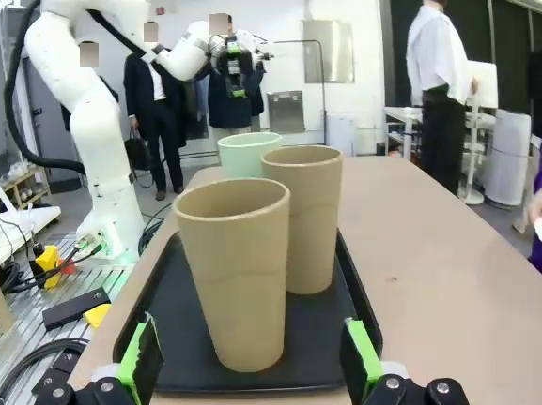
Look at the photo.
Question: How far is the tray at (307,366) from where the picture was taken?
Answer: ~28.6cm.

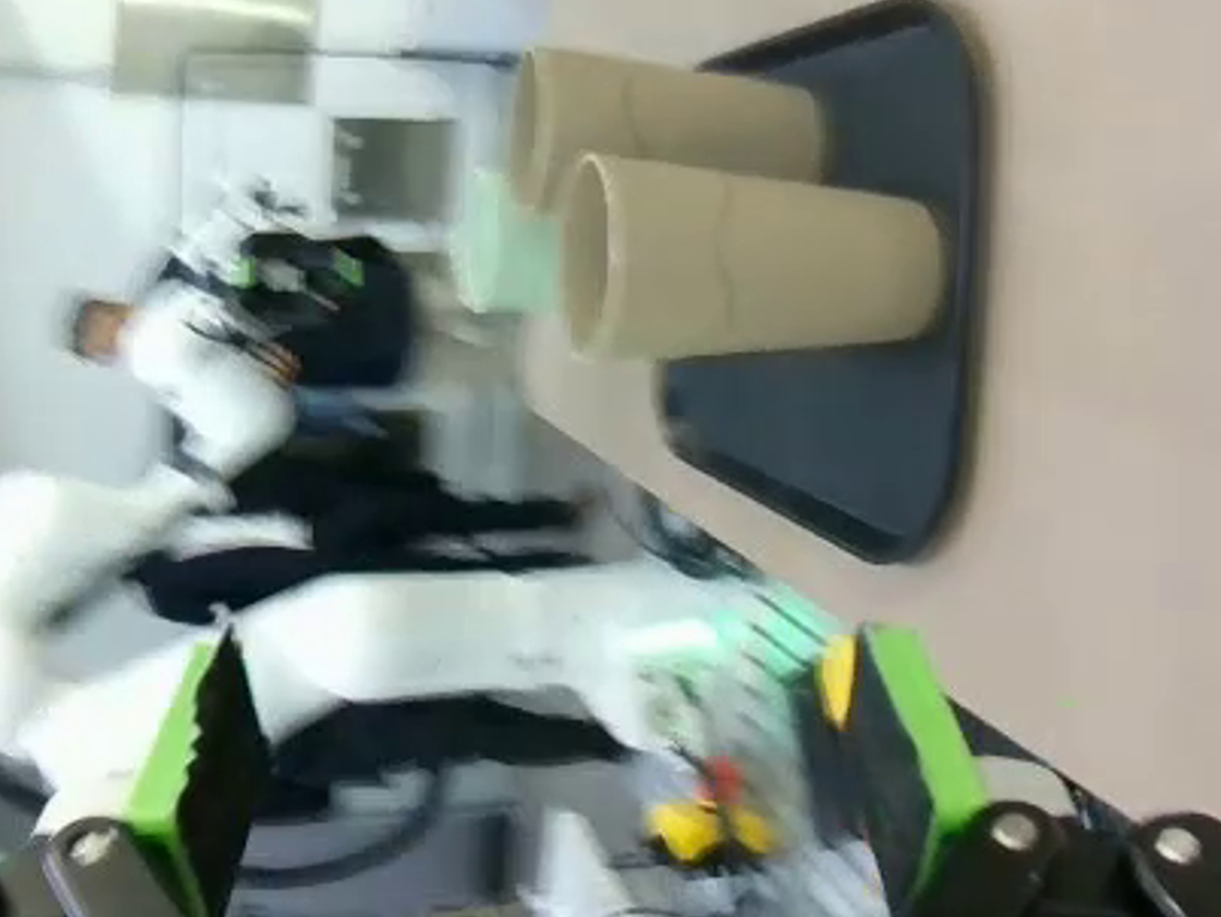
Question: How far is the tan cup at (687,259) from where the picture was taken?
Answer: ~41.6cm.

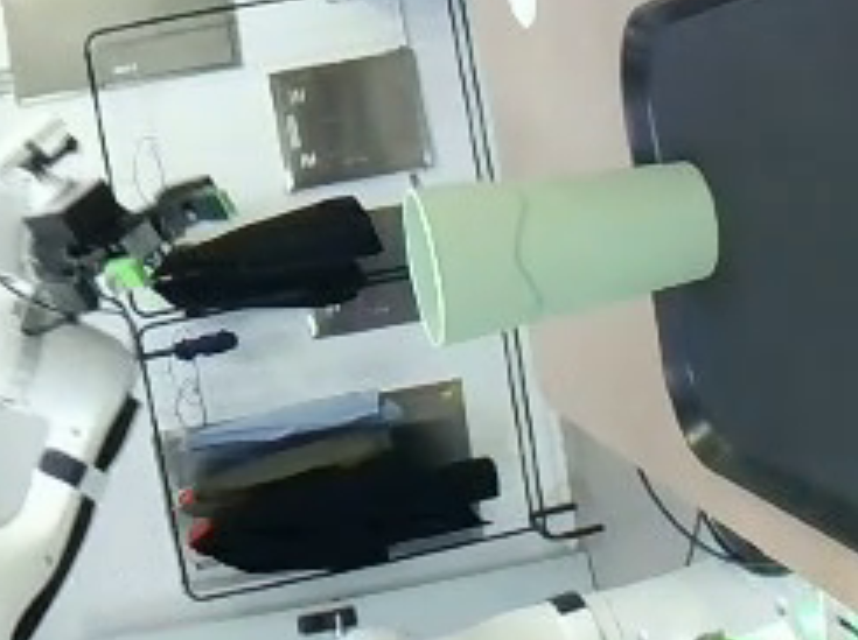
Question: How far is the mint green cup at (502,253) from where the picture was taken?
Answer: ~63.1cm.

